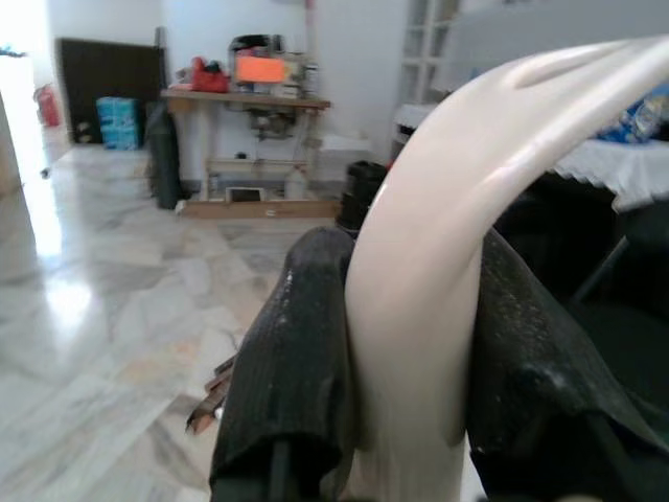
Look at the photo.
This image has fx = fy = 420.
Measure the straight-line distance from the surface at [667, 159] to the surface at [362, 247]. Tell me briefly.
Estimated: 1383 millimetres.

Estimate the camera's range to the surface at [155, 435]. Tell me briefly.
Estimated at 1021 millimetres.

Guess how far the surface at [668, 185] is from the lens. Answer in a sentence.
It's 1113 millimetres away.

